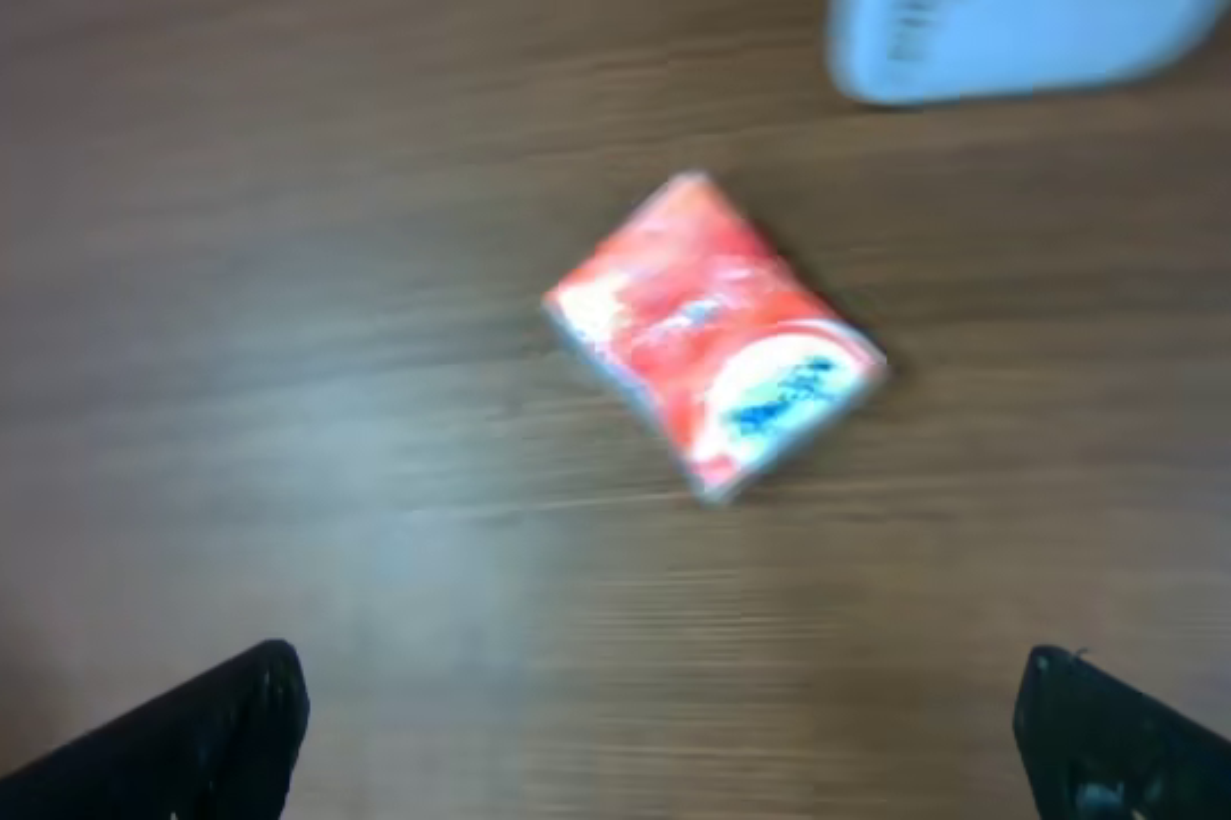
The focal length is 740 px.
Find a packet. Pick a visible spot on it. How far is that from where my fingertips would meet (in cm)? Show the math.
Where the fingertips would meet: at (659, 678), depth ≈ 9.5 cm
Packet: at (714, 335), depth ≈ 19.1 cm
Ahead = object depth - fingertip depth = 19.1 - 9.5 = 9.6 cm
Right of the fingertips ≈ 1.4 cm
Down from the fingertips ≈ -5.3 cm
Straight-line distance = √(ahead² + right² + down²) = √(9.6² + 1.4² + (-5.3)²) = 11.1 cm
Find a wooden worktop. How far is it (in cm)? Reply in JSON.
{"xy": [258, 390], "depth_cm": 24.4}
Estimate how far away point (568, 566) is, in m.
0.218
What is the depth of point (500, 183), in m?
0.242
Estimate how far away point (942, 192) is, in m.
0.217
